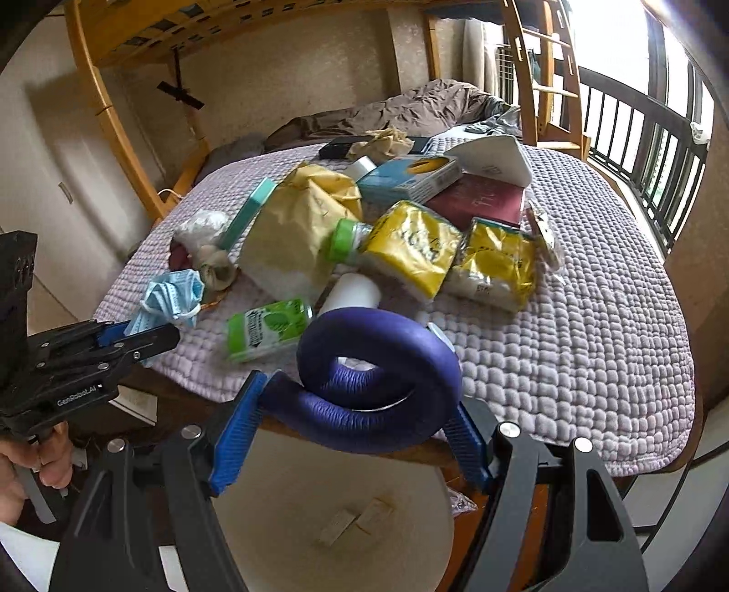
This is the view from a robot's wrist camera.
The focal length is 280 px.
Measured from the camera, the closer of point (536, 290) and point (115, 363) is point (115, 363).
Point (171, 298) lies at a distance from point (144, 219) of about 181cm.
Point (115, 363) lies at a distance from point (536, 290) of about 27cm.
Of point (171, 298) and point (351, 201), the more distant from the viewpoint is point (351, 201).
